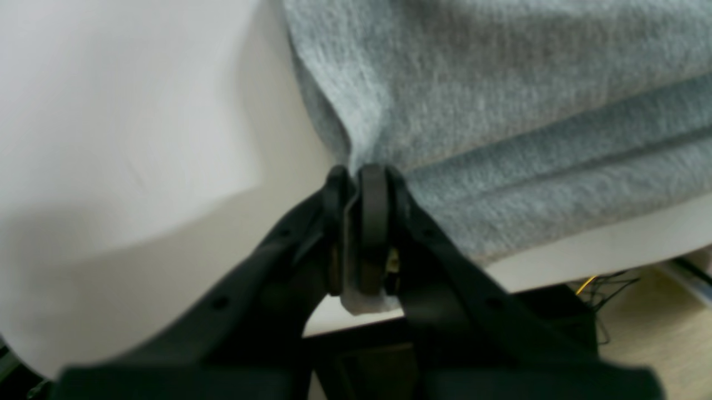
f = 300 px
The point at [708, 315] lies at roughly 83 centimeters from the camera.
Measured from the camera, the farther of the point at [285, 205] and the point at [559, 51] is the point at [285, 205].
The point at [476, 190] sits 13 centimeters from the camera.
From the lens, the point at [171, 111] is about 14 centimeters away.
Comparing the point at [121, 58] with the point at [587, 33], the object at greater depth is the point at [121, 58].
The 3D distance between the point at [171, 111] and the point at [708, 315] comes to 132 centimeters.
